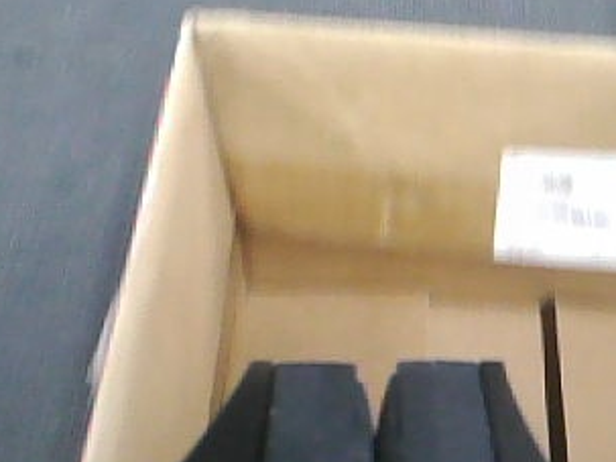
Operator: How far is the surface at (x=51, y=414) to the small open cardboard box at (x=340, y=167) in meters?
Robot: 0.137 m
Operator: How far is the surface at (x=112, y=233) to the surface at (x=74, y=169) in meters?
Robot: 0.037 m
Operator: How far is the surface at (x=419, y=186) to the surface at (x=212, y=456) in meters?
Robot: 0.236 m
Operator: How far is the surface at (x=155, y=351) to the surface at (x=409, y=139) in meters?
Robot: 0.101 m
Operator: How far away does the small open cardboard box at (x=340, y=167) sit from the point where this was shot in meters?
Robot: 0.318 m
Operator: I need to know which of the surface at (x=51, y=414) and the surface at (x=74, y=169) is farther from the camera.
Robot: the surface at (x=74, y=169)
